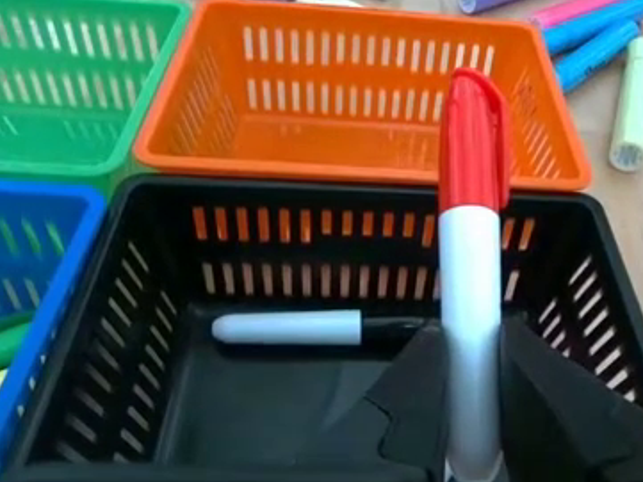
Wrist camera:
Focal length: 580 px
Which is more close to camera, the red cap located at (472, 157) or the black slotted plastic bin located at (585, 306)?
The red cap.

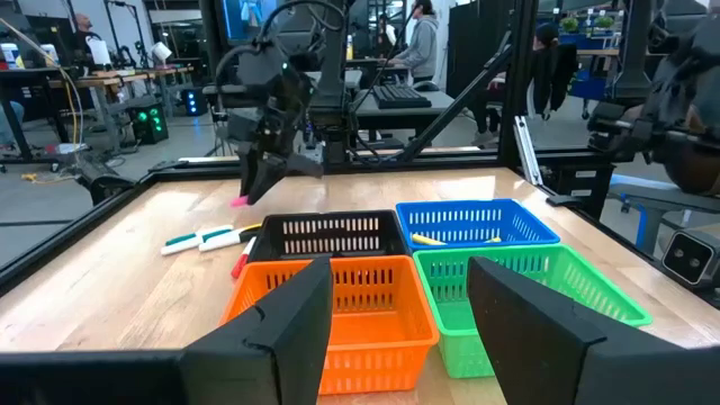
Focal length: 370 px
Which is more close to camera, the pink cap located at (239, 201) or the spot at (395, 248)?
The spot at (395, 248).

